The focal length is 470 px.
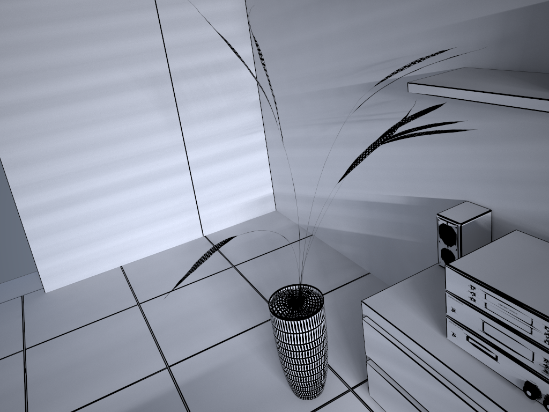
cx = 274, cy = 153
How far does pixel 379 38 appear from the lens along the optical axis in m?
2.11

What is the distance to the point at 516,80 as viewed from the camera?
1.44 metres

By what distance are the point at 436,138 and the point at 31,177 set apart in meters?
2.27

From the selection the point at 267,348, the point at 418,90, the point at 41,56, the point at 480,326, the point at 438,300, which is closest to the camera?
the point at 480,326

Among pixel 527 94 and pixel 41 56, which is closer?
pixel 527 94

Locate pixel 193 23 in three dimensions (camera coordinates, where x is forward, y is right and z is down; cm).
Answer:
(305, -52, -84)

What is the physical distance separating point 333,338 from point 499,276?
3.61ft

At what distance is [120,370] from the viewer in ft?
7.30

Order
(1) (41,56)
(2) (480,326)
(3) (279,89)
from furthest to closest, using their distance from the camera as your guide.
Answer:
(3) (279,89)
(1) (41,56)
(2) (480,326)

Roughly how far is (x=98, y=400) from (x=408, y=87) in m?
1.85

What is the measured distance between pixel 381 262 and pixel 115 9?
6.94 ft

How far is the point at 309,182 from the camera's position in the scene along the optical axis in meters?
3.07

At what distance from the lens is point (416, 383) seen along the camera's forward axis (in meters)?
1.54

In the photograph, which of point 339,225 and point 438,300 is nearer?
point 438,300

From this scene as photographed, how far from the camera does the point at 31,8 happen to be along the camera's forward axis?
2.61 metres

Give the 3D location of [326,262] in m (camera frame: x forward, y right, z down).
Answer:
(2.87, 0.31, 0.66)

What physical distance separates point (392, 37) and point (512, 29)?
57 cm

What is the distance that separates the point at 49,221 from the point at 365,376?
6.71 feet

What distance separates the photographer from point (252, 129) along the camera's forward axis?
342 centimetres

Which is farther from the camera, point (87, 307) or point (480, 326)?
point (87, 307)

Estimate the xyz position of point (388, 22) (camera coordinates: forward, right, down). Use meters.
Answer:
(2.03, 0.49, -0.56)

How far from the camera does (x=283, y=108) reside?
10.2ft

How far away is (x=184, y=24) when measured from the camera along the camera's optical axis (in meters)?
3.02
